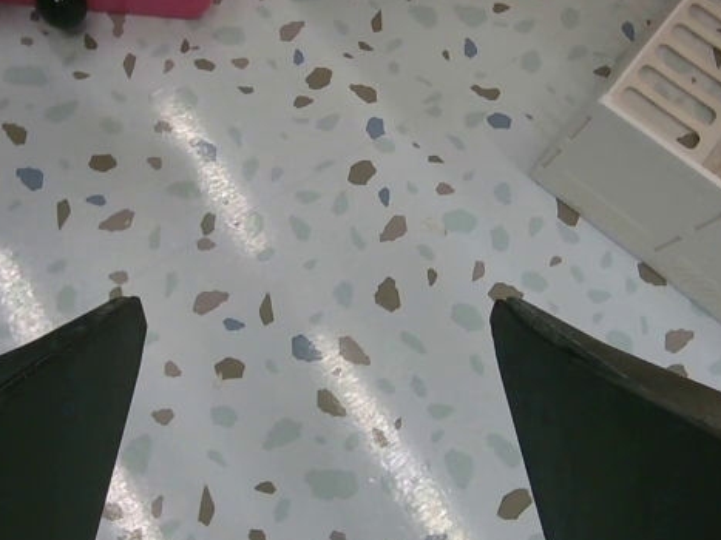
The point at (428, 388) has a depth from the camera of 340 millimeters.
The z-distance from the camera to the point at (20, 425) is 88 millimeters.
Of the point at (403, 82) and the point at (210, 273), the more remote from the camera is the point at (403, 82).
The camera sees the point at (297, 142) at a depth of 371 millimeters.
